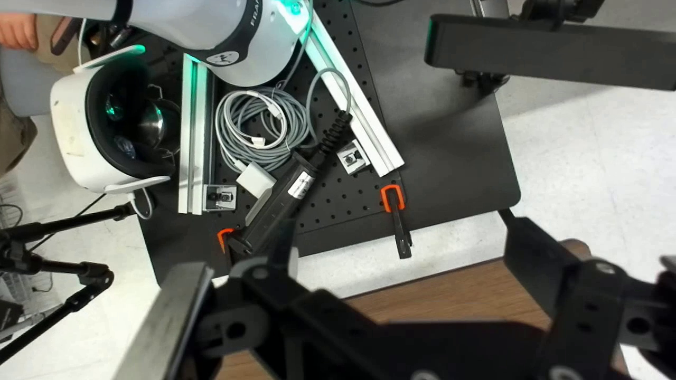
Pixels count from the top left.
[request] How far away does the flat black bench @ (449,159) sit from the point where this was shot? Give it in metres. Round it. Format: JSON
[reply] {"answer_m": 0.55}
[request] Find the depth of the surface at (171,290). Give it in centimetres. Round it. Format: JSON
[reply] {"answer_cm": 11}
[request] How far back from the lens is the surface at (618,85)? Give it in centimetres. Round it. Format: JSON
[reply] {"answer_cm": 27}
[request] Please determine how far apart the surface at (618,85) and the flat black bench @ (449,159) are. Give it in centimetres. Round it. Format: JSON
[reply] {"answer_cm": 28}
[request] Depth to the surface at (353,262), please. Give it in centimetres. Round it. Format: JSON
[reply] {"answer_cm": 116}
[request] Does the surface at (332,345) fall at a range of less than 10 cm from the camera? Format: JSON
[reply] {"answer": true}
